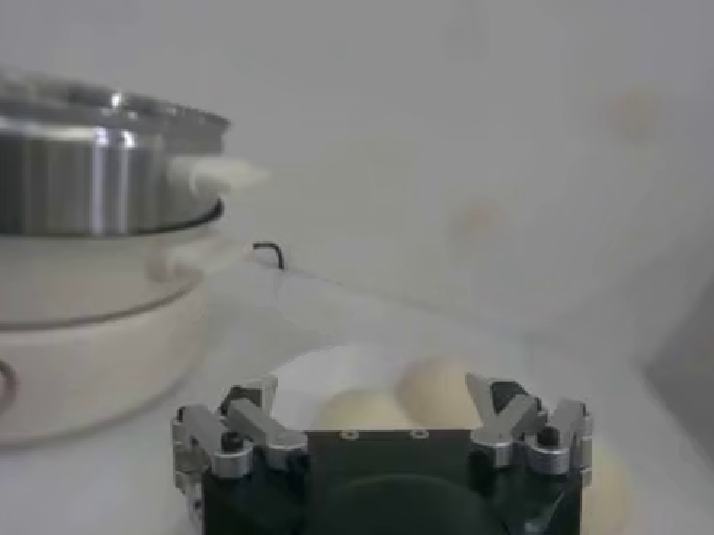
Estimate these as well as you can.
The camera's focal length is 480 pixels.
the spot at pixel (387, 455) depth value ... 15.1 cm
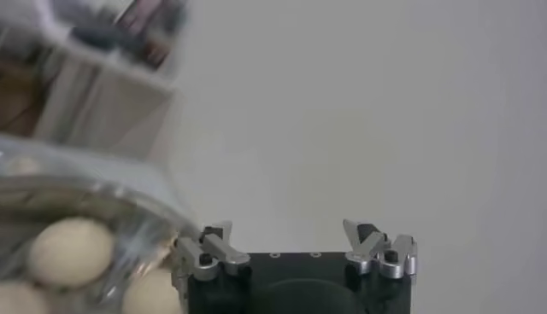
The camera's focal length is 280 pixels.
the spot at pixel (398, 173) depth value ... 49.2 cm
